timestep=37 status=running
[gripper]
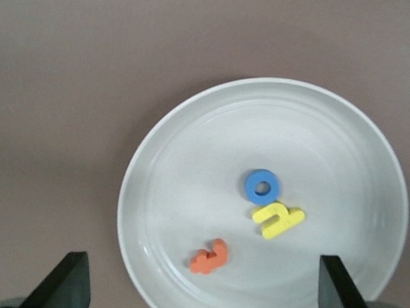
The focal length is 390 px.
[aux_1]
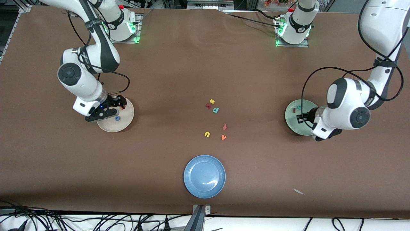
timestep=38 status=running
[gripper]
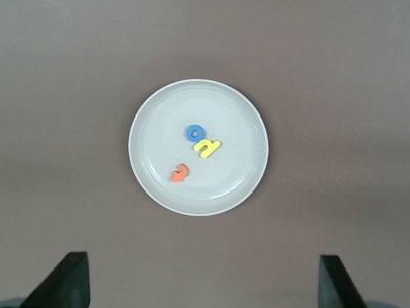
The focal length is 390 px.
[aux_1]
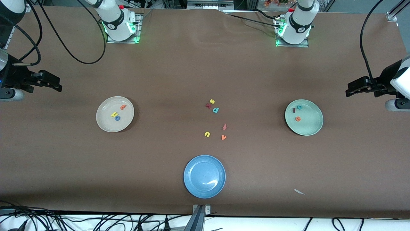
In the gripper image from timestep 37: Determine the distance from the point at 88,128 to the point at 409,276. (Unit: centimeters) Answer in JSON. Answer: {"result_cm": 26.8}
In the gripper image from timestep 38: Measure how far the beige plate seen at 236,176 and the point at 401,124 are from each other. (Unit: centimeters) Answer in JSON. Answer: {"result_cm": 25.1}
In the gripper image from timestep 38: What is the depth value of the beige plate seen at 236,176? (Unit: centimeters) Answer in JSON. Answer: {"result_cm": 58.0}
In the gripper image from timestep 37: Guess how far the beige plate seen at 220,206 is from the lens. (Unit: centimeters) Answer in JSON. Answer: {"result_cm": 28.7}
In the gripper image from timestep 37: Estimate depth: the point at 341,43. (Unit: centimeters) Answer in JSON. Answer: {"result_cm": 26.3}
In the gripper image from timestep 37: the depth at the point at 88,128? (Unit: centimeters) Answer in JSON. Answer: {"result_cm": 28.4}
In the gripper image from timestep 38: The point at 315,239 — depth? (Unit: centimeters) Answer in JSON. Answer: {"result_cm": 60.0}
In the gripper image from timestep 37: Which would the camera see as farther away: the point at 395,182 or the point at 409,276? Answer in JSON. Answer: {"result": "point at 409,276"}
